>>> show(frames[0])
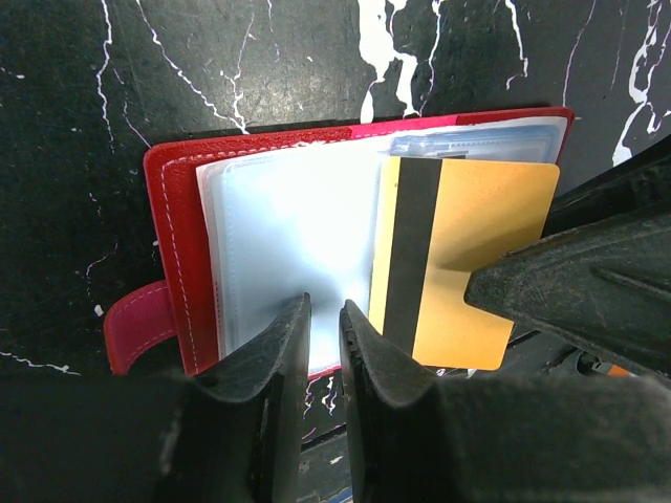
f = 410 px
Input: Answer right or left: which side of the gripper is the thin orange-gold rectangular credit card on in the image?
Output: right
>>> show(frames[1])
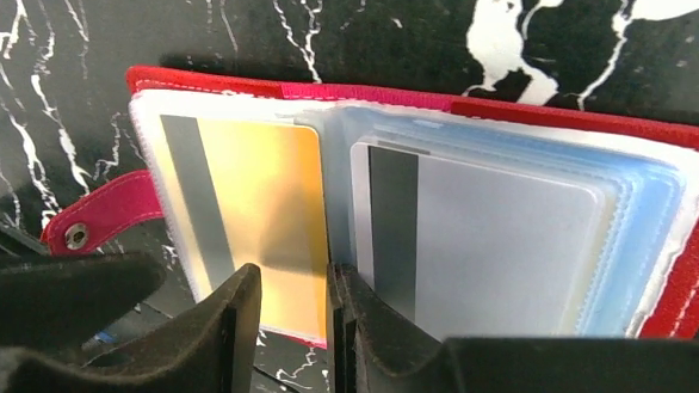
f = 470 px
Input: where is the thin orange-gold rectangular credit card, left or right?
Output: left
